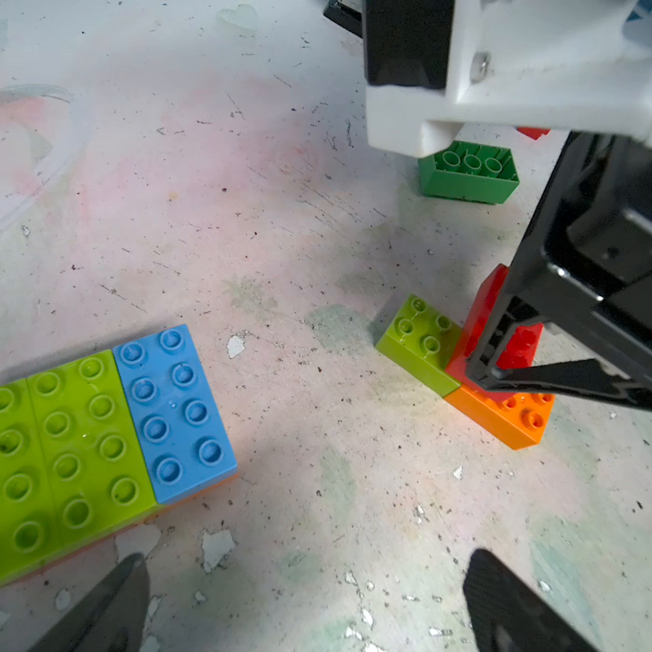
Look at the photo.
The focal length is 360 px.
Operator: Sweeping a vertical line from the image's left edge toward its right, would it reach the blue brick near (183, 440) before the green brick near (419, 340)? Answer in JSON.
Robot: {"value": "yes"}
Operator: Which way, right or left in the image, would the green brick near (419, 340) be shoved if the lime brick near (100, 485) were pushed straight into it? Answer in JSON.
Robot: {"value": "right"}
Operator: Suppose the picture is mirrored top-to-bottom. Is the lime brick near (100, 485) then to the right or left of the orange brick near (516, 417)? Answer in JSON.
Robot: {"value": "left"}
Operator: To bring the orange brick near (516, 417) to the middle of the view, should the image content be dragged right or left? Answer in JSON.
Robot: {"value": "left"}
